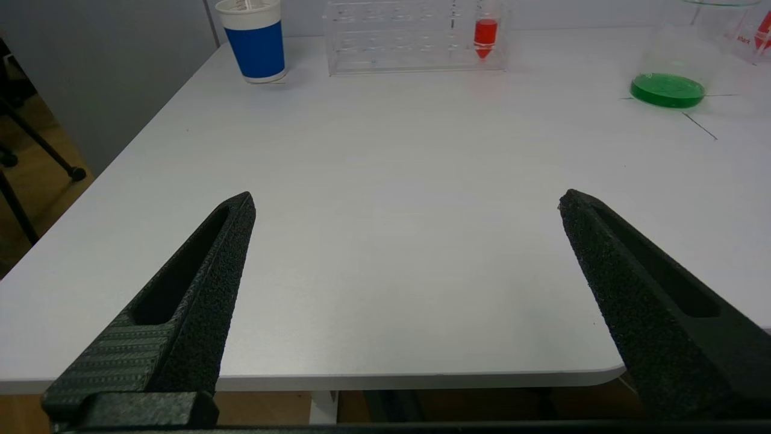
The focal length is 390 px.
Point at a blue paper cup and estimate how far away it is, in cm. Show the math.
Location: (255, 41)
Endpoints: (229, 42), (282, 38)
Span in the image = √((282 - 229)² + (42 - 38)²) = 53 px
Actual span ≈ 6.6 cm
Depth = focal length · actual span / span in the image = 390 · 6.6 / 53 = 48.6 cm
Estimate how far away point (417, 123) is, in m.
0.419
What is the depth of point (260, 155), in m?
0.385
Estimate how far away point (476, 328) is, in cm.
23.4
